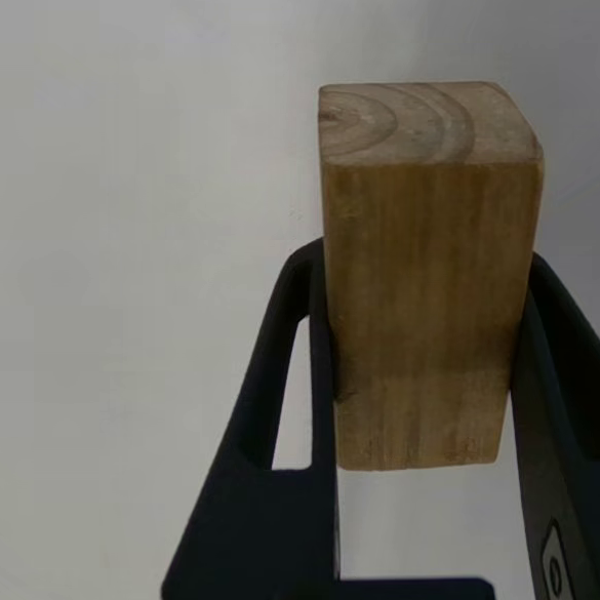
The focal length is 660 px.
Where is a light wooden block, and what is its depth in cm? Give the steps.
Pixel: (432, 164)
Edge pixels: (326, 279), (529, 268)
Size in pixels = sqrt((529 - 326)^2 + (279 - 268)^2) = 203 px
Physical size ≈ 2.9 cm
Depth = focal length * physical size / size in pixels = 660 * 2.9 / 203 = 9.4 cm
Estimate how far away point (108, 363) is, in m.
0.192
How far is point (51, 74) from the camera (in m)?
0.157
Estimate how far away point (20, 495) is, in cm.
21.9
